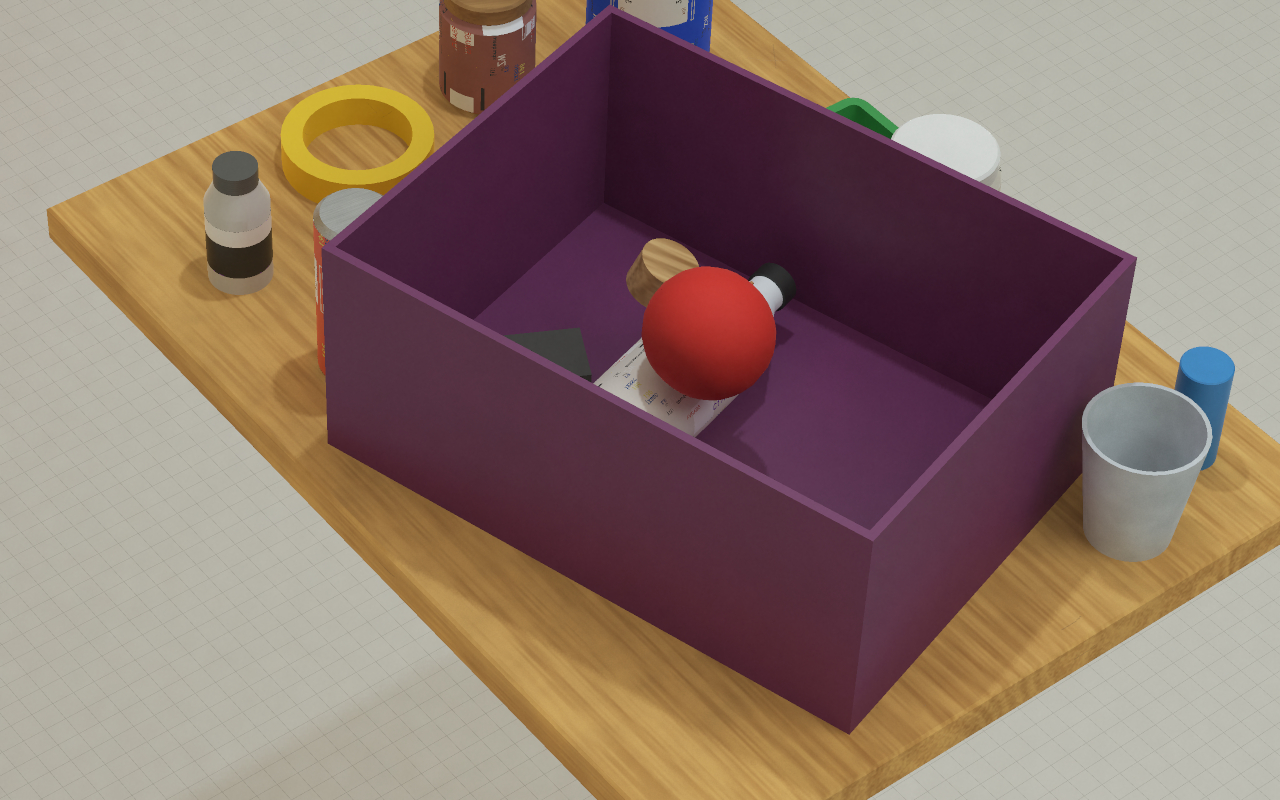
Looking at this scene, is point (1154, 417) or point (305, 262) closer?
point (1154, 417)

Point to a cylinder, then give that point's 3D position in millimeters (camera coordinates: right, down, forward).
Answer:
(657, 267), at (11, -84, 2310)

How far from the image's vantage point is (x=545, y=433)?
7.145ft

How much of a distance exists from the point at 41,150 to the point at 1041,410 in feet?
6.42

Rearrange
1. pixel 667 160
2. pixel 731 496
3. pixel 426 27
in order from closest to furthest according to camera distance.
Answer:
pixel 731 496, pixel 667 160, pixel 426 27

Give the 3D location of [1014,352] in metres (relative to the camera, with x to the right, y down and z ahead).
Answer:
(0.241, -0.031, 2.334)

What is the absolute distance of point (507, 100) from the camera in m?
2.31

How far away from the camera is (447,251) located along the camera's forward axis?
2.33 meters

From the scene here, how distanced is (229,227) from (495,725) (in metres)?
1.09

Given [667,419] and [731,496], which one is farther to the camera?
[667,419]

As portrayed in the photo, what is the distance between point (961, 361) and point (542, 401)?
341mm

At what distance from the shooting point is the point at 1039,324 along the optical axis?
230.5 cm

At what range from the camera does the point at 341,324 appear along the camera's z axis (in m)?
2.24

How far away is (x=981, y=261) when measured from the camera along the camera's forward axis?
7.559ft

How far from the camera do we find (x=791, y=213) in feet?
7.83

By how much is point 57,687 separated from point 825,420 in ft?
4.12

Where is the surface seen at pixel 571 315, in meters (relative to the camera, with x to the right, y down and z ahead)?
(-0.046, -0.056, 2.414)

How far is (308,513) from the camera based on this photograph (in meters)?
3.56
